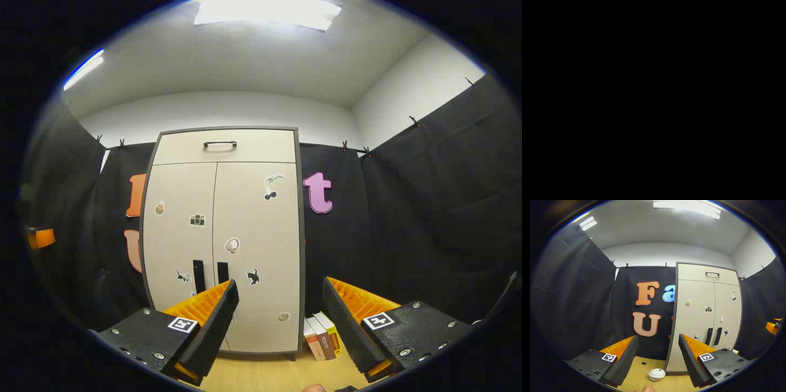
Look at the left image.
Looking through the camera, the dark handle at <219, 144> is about 62.6cm away.
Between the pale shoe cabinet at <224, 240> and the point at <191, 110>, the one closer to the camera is the pale shoe cabinet at <224, 240>.
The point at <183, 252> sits 51.9cm from the camera.
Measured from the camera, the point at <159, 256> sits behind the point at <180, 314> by 42.8cm.
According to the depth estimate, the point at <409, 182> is 68.8cm from the camera.
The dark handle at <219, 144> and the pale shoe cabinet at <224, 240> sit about 39.7cm from each other.
